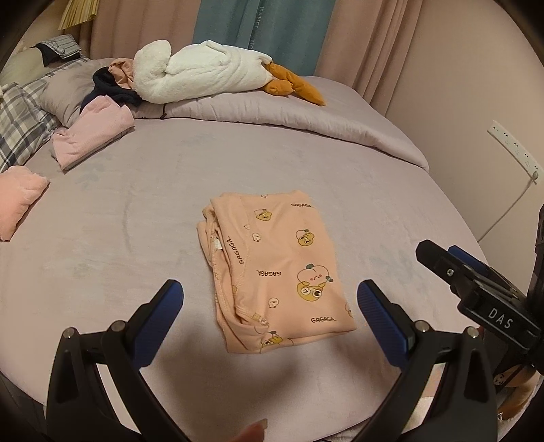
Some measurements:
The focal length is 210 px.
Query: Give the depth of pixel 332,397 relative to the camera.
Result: 6.8 inches.
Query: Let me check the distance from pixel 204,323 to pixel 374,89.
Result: 68.2 inches.
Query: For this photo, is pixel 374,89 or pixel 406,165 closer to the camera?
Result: Pixel 406,165.
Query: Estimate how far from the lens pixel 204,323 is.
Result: 8.2 inches.
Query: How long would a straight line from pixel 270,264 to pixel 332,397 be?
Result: 7.4 inches.
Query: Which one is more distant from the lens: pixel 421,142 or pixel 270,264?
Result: Pixel 421,142.
